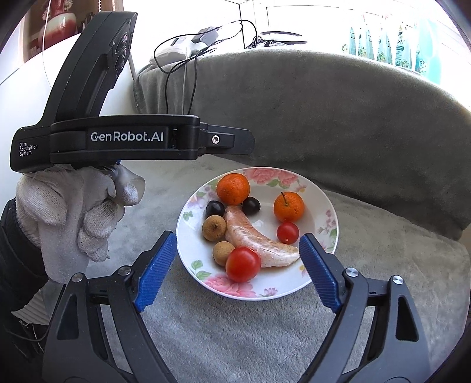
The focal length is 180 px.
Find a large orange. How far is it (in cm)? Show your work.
Pixel: (232, 189)
Opposite edges: (221, 200), (245, 177)
Span in pixels = √((245 − 221)² + (200 − 177)²) = 33 px
Real span ≈ 4.1 cm
Depth = focal length × real span ÷ span in pixels = 180 × 4.1 ÷ 33 = 22.4 cm
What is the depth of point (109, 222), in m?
0.105
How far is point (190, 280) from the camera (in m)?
0.174
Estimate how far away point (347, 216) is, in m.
0.209
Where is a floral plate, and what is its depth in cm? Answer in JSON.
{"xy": [273, 282], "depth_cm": 14.5}
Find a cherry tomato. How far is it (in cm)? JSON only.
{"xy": [244, 262], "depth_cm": 14.3}
